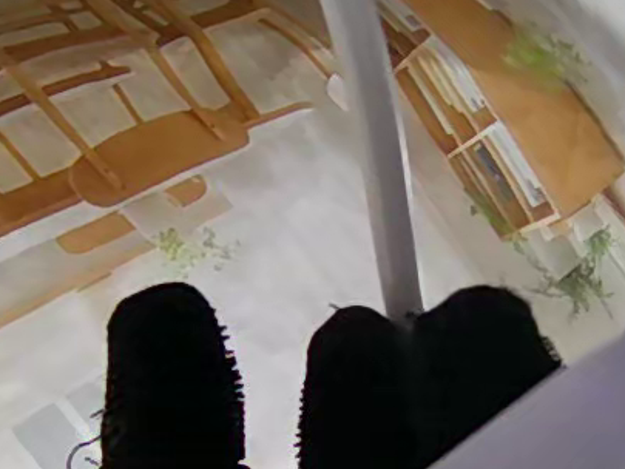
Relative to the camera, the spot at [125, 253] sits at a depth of 71.7 centimeters.
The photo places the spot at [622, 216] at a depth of 105.0 centimeters.
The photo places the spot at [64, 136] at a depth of 75.9 centimeters.
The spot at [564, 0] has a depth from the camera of 122.1 centimeters.
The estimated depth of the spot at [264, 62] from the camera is 90.4 centimeters.
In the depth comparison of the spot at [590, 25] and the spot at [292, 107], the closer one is the spot at [292, 107].
